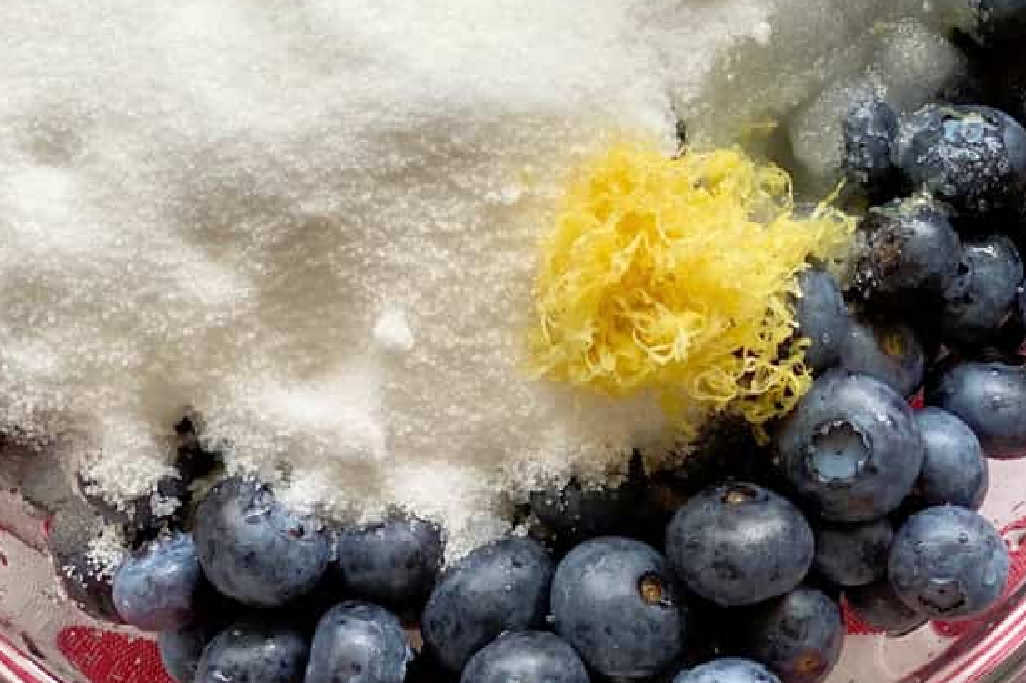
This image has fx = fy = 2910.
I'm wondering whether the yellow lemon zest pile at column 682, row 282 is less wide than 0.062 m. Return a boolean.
true
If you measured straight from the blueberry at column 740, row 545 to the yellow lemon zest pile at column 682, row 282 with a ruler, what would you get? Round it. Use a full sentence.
As the crow flies, the blueberry at column 740, row 545 to the yellow lemon zest pile at column 682, row 282 is 0.03 m.
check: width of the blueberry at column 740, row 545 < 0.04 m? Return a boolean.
true
